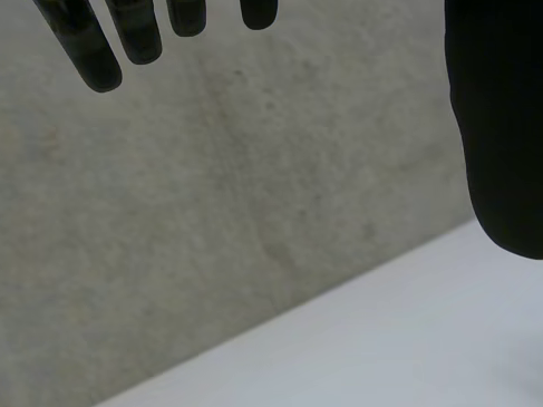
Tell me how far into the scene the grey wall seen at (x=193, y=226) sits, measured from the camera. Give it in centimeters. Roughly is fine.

73

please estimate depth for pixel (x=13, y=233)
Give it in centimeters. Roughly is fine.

66

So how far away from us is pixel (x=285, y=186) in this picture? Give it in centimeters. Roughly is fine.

78

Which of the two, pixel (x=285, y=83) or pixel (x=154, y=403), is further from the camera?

pixel (x=285, y=83)

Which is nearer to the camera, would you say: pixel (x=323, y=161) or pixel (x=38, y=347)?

pixel (x=38, y=347)

